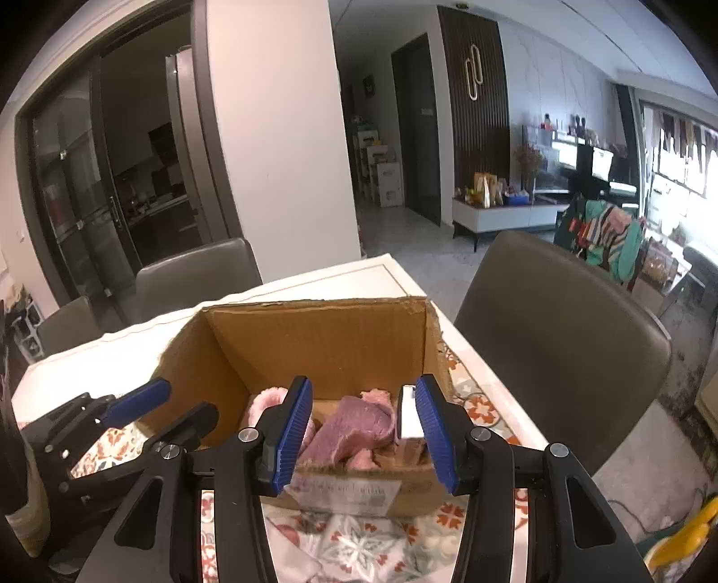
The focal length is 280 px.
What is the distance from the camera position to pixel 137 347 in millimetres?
452

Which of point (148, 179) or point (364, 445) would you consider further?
point (148, 179)

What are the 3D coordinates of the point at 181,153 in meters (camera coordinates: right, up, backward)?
(-1.001, 0.862, -1.101)

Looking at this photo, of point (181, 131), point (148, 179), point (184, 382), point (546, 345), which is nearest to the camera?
point (184, 382)

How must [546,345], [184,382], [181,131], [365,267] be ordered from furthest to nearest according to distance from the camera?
[181,131], [365,267], [546,345], [184,382]

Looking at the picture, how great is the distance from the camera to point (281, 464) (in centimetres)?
7.0

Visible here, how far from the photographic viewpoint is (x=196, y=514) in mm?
54

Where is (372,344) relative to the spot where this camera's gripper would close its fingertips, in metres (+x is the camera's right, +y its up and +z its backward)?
(0.007, 0.004, -0.125)

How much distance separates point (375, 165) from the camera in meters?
3.165

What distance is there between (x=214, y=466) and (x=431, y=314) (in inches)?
7.21

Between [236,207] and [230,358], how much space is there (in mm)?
1132

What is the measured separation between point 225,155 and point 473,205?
1.828 m

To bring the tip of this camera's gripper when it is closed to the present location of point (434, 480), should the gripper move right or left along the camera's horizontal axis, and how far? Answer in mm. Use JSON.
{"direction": "right", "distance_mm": 36}

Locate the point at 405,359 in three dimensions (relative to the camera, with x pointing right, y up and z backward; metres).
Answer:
(0.041, -0.049, -0.263)

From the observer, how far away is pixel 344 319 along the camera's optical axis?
24.0 centimetres

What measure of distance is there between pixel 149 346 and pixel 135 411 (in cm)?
45.6

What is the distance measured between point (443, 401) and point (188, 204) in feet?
11.280

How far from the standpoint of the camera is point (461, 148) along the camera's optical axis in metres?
1.984

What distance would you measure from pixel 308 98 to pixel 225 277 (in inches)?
38.21

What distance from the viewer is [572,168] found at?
2.210 metres

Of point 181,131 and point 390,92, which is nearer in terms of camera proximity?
point 181,131

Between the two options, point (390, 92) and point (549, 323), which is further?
point (390, 92)

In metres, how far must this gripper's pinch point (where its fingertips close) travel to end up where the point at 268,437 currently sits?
0.061

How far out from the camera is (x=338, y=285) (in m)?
0.551

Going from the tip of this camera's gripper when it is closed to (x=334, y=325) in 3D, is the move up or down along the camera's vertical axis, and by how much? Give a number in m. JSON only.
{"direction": "up", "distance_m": 0.022}

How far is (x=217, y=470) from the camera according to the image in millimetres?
59

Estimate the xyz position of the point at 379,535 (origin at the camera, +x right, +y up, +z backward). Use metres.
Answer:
(0.015, -0.207, -0.190)
